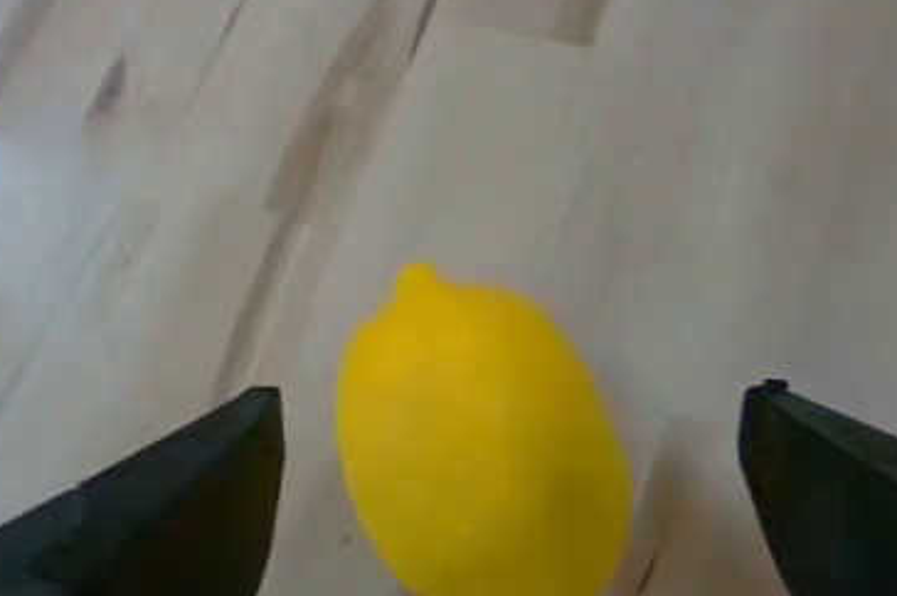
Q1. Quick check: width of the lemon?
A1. 0.063 m

